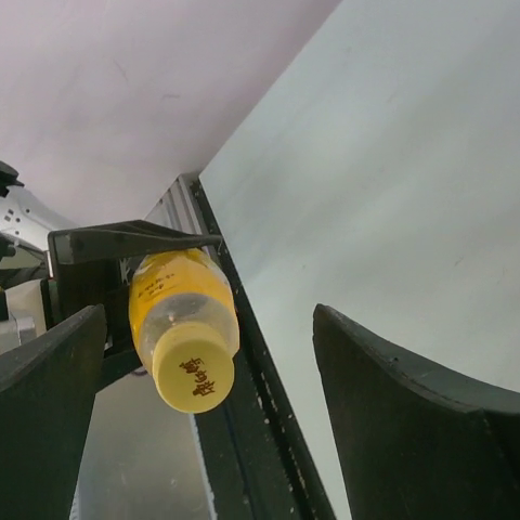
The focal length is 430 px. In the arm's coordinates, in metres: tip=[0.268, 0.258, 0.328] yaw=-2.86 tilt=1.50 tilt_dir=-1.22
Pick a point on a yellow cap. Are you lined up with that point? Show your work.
Yellow cap: pixel (192, 360)
Spot straight below the gripper: (502, 433)
Offset right in the picture ≈ -0.019 m
Offset up in the picture ≈ -0.010 m, after correcting for the viewing angle (in raw pixels, the point is above the landing spot)
Picture right, in the arm's axes = (cos(yaw), sin(yaw)) = (cos(-2.86), sin(-2.86)) = (-0.961, -0.278)
Picture up, in the arm's axes = (-sin(yaw), cos(yaw)) = (0.278, -0.961)
Move = offset right · picture right + offset up · picture up = -0.019 · (-0.961, -0.278) + (-0.010) · (0.278, -0.961) = (0.015, 0.015) m
Goal = tip + move = (0.268, 0.258) + (0.015, 0.015) = (0.283, 0.273) m
Length of the move = √(0.015² + 0.015²) = 0.021 m
Lined up (within 0.02 m)? 0.021 ≥ 0.02, so no
